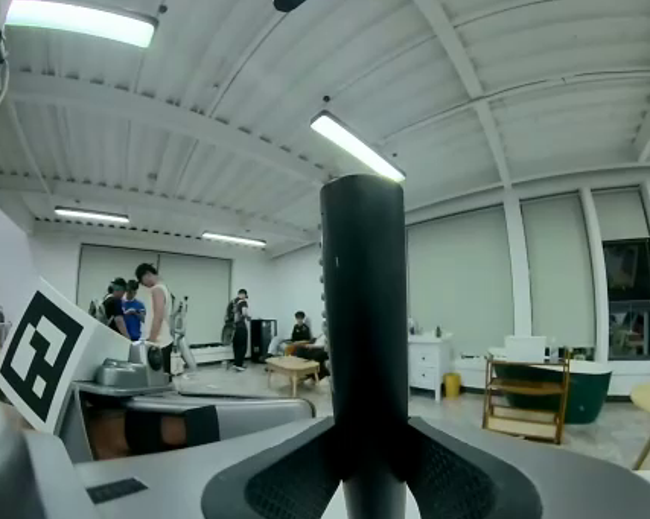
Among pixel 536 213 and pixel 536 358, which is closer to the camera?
pixel 536 358

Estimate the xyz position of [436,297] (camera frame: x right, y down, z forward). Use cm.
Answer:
(152.7, 50.2, 290.5)

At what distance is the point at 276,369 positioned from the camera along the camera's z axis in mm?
2877

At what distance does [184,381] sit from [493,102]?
5290mm

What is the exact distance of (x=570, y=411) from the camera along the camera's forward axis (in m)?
0.955

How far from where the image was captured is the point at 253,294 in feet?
18.219

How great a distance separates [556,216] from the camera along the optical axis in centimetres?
190.9

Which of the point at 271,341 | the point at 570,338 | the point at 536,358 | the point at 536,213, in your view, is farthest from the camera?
the point at 271,341

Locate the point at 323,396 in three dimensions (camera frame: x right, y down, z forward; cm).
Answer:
(-8.2, 170.8, 261.3)

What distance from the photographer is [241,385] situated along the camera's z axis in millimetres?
3200

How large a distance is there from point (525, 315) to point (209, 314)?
5824 mm

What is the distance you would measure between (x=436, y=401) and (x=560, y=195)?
2.974 m

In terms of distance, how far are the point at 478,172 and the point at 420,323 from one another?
217.6 cm

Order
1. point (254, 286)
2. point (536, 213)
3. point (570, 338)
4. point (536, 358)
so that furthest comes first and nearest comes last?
point (254, 286) > point (536, 213) > point (570, 338) > point (536, 358)

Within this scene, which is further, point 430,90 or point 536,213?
point 536,213

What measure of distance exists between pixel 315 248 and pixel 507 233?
11.379 ft

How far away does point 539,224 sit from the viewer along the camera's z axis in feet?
6.737

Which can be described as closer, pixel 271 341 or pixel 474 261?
pixel 474 261

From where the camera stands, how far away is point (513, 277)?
213.2cm

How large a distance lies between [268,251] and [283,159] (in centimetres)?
371.8

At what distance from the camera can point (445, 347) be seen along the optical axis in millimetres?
2333

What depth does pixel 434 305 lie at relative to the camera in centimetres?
289.9

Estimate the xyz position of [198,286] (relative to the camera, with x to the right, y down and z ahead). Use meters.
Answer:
(-2.793, 0.519, 4.981)
